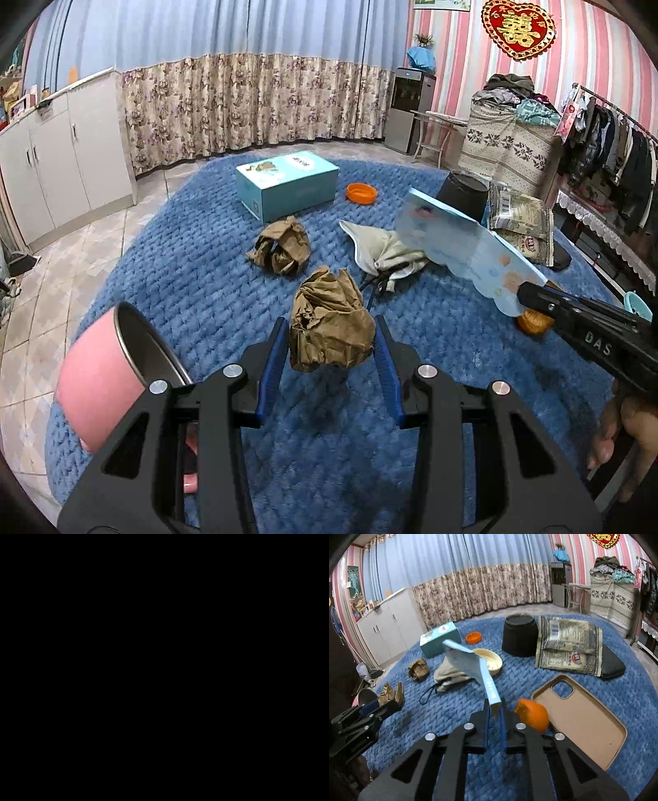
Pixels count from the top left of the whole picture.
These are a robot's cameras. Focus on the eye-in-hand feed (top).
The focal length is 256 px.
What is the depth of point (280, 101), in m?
2.04
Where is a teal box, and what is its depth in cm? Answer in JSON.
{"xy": [287, 188], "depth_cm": 26.5}
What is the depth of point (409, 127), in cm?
243.7
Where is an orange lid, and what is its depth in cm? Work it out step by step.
Pixel: (361, 194)
Endpoints: (346, 191), (377, 197)
Apparent span = sqrt((377 - 346)^2 + (197 - 191)^2) = 32 px
Real span ≈ 4.1 cm
Distance = focal length * real span / apparent span = 256 * 4.1 / 32 = 32.8 cm
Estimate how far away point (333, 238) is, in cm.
26.0
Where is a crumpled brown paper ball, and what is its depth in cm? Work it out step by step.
Pixel: (330, 324)
Endpoints: (290, 319), (373, 319)
Apparent span = 373 - 290 = 83 px
Real span ≈ 3.6 cm
Distance = focal length * real span / apparent span = 256 * 3.6 / 83 = 11.1 cm
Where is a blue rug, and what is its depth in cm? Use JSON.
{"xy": [205, 287], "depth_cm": 19.1}
